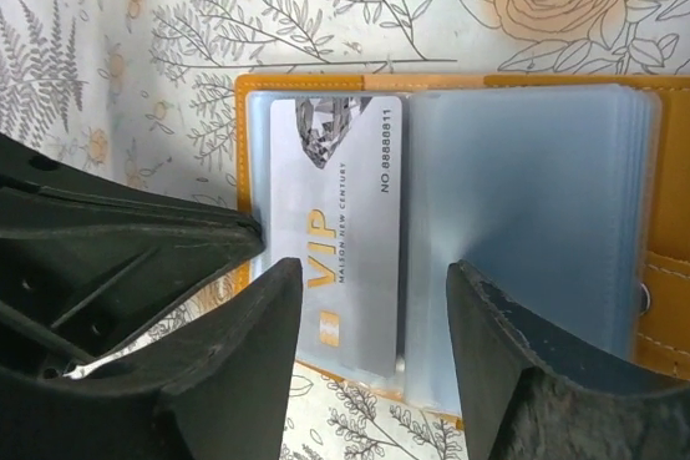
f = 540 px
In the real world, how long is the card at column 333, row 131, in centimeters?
About 8.8 cm.
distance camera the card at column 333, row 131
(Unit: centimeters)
About 17.0 cm.
